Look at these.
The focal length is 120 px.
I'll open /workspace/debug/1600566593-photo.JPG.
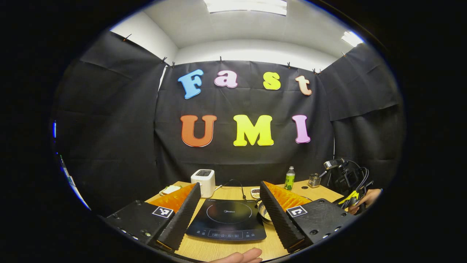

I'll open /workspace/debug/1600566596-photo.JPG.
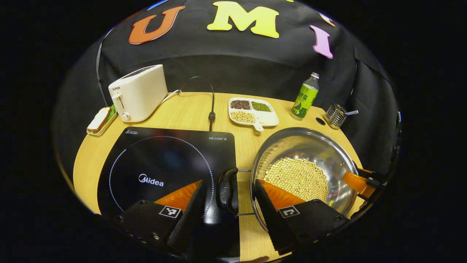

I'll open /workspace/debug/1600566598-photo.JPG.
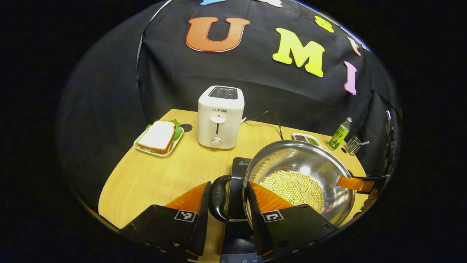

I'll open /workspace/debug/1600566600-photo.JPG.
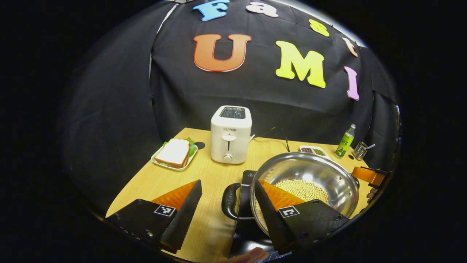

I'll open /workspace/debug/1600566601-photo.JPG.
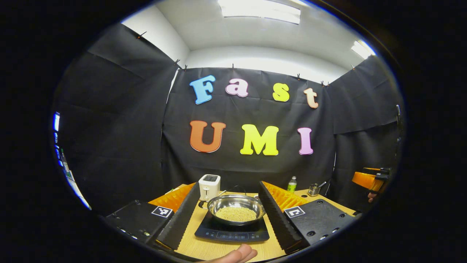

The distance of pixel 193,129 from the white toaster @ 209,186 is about 22.4 inches.
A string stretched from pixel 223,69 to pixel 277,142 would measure 40.8 inches.
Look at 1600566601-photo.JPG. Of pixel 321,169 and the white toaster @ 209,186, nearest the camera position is the white toaster @ 209,186.
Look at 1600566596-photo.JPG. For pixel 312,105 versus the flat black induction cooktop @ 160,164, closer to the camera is the flat black induction cooktop @ 160,164.
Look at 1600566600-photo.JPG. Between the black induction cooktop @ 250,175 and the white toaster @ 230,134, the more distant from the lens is the white toaster.
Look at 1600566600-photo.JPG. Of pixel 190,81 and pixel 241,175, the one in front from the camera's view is pixel 241,175.
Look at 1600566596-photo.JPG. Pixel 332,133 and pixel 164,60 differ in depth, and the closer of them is pixel 332,133.
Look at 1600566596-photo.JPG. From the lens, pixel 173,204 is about 3.2 inches away.
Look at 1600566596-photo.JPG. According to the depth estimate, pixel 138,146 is 6.6 inches from the camera.
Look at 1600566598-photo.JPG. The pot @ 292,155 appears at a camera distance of 8.7 inches.
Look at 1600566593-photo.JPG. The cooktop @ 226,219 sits 13.1 inches from the camera.
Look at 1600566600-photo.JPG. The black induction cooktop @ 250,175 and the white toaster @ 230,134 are 5.1 inches apart.
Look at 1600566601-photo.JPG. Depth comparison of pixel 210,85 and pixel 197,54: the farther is pixel 197,54.
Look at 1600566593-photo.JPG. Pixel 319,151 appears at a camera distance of 32.0 inches.
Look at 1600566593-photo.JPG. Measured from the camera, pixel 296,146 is 35.1 inches away.
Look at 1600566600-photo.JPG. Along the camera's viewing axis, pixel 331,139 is 24.2 inches out.
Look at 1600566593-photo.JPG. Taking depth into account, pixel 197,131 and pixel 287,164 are 32.7 inches apart.
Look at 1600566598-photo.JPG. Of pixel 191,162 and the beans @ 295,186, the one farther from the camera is pixel 191,162.
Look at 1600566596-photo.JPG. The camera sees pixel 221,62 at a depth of 17.1 inches.
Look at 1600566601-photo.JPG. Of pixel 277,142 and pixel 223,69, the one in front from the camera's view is pixel 277,142.
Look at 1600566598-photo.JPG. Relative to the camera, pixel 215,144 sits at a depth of 12.2 inches.
